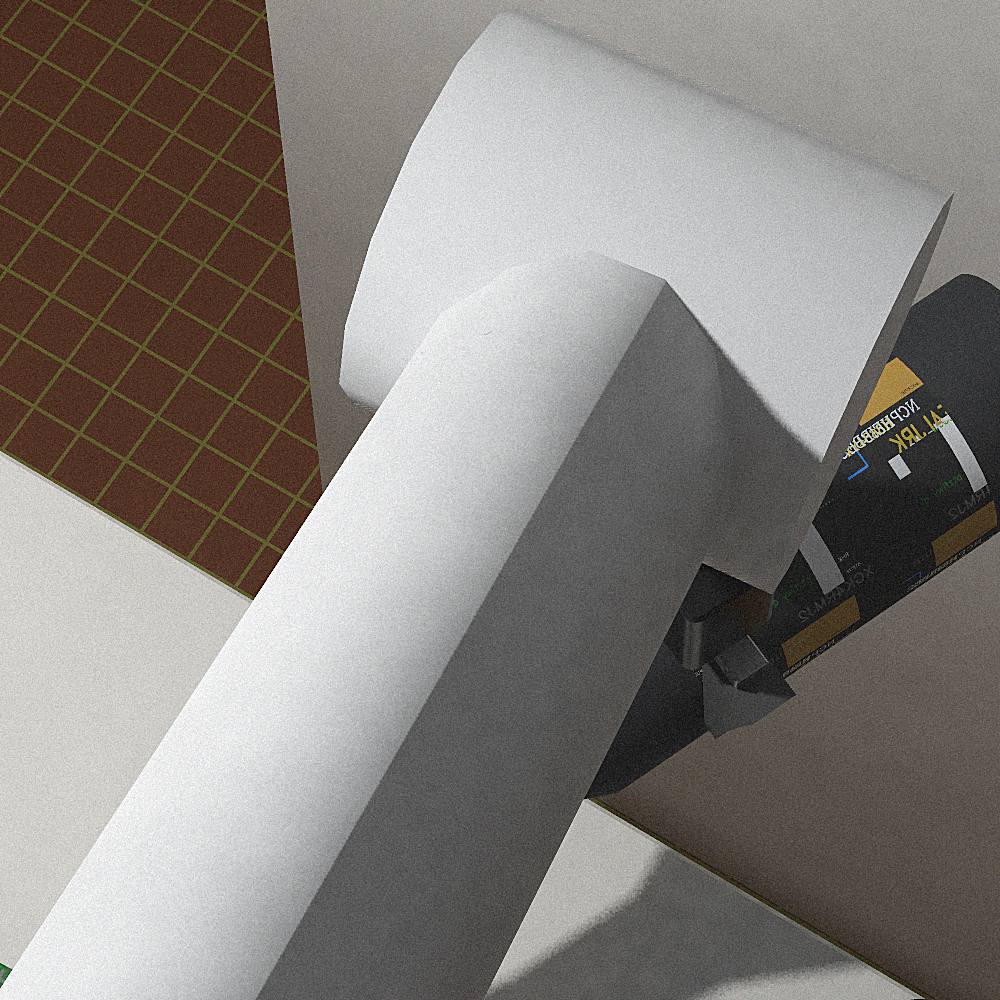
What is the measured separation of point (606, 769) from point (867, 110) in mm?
250

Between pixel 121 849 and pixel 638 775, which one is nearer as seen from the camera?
pixel 121 849

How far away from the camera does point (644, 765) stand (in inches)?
33.19

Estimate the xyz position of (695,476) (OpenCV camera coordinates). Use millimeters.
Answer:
(39, -5, 551)

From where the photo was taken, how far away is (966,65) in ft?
2.854

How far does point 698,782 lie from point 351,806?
1.224 m

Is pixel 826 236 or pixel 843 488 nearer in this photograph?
pixel 826 236

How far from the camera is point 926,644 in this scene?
1.290 m

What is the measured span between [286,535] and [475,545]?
4.581ft

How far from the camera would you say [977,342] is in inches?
33.47

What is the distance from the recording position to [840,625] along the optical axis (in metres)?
0.851

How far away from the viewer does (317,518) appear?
53.0 cm

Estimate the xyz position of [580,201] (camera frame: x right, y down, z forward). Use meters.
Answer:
(0.017, -0.062, 0.568)

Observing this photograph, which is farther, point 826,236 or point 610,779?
point 610,779

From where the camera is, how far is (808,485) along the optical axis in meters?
0.565

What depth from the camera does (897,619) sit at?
1284 millimetres

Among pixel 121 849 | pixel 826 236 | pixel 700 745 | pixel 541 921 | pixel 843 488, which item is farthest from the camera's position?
pixel 700 745

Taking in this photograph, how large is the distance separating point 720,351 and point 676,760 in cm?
111.8

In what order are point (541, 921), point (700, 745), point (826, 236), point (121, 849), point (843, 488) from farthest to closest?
point (700, 745)
point (541, 921)
point (843, 488)
point (826, 236)
point (121, 849)

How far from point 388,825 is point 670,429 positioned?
118mm

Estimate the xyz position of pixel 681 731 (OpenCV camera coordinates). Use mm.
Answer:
(56, 71, 840)

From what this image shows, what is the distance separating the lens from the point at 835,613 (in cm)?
84.5

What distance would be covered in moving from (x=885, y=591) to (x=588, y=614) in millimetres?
352
